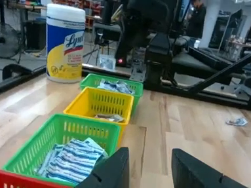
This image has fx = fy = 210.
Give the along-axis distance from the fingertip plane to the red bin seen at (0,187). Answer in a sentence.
The red bin seen at (0,187) lies ahead of the gripper tips, along the gripper axis, by 0.093 metres.

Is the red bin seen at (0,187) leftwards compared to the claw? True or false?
true

